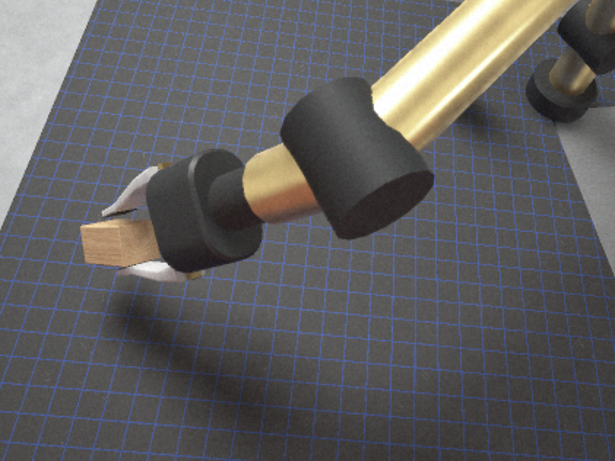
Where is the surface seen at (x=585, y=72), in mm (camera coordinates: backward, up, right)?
(-603, 183, 322)

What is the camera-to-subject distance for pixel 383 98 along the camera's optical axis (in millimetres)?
293

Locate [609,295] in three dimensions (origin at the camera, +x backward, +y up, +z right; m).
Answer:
(-0.569, -0.070, 0.323)

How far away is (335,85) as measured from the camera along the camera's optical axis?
29.3cm

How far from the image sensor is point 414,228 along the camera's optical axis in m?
0.59

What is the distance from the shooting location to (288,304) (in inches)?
21.67

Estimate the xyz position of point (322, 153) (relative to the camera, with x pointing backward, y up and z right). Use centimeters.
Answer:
(-28.6, 4.0, 0.8)

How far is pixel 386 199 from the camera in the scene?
0.942 feet

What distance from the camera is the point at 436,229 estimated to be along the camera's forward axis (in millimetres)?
593

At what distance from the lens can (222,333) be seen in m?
0.54

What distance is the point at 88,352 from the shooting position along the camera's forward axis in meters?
0.52

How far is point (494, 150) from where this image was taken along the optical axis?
642 millimetres
